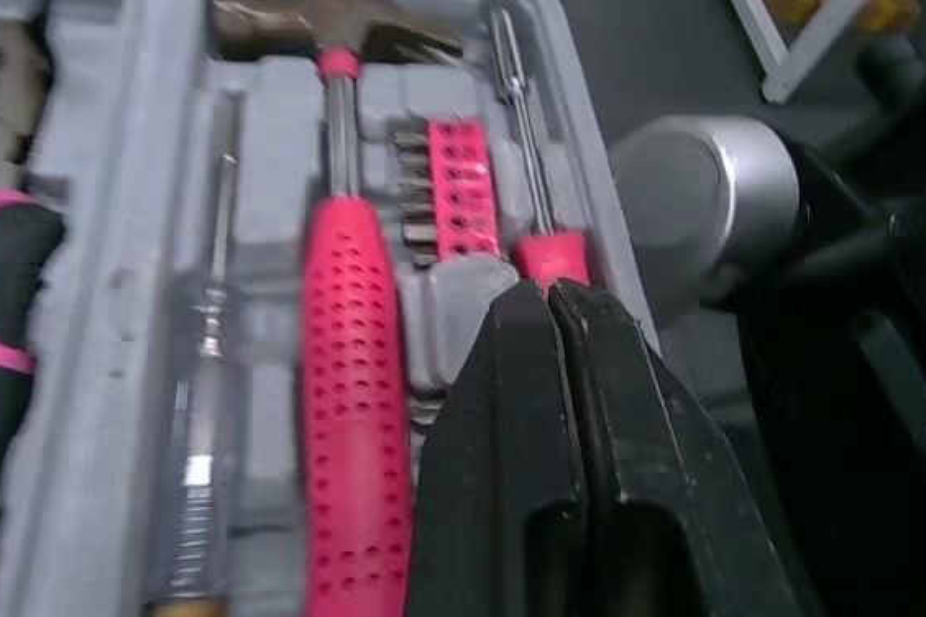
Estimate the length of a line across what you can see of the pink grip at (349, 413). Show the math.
Actual span ≈ 2.0 cm
Opposite edges: (302, 414), (406, 412)
Apparent span = sqrt((406 - 302)^2 + (414 - 412)^2) = 104 px
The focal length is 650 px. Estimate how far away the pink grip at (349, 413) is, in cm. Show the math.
Distance = focal length * actual span / apparent span = 650 * 2.0 / 104 = 12.5 cm
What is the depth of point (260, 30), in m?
0.17
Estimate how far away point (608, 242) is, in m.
0.15
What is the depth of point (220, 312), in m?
0.14
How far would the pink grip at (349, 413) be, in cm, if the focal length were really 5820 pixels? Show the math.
Distance = focal length * actual span / apparent span = 5820 * 2.0 / 104 = 111.9 cm
